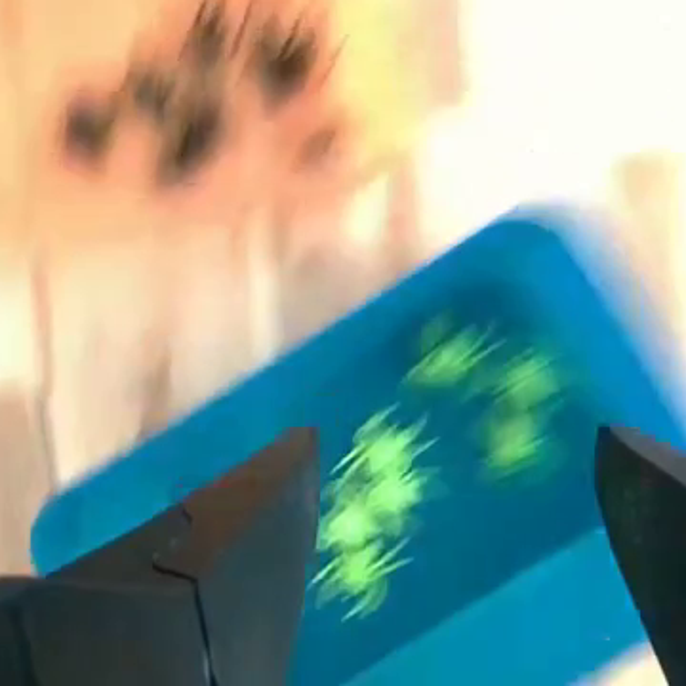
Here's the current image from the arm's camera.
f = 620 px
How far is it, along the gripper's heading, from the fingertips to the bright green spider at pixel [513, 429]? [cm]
11cm
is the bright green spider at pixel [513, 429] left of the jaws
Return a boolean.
false
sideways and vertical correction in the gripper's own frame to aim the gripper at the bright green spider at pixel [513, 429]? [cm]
right 3cm, then down 6cm
